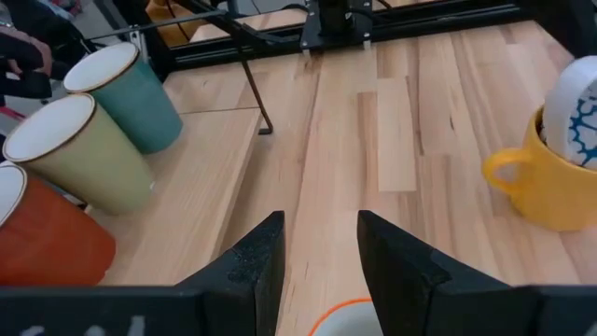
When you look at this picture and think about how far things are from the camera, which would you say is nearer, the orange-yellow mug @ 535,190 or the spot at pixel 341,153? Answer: In this photo, of the orange-yellow mug @ 535,190 and the spot at pixel 341,153, the one closer to the camera is the orange-yellow mug @ 535,190.
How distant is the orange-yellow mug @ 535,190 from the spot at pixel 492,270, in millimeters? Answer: The direct distance between the spot at pixel 492,270 and the orange-yellow mug @ 535,190 works out to 79 mm.
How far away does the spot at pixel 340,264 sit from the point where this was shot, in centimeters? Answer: From the lens, the spot at pixel 340,264 is about 30.7 cm away.
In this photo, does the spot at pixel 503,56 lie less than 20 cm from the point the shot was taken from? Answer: no
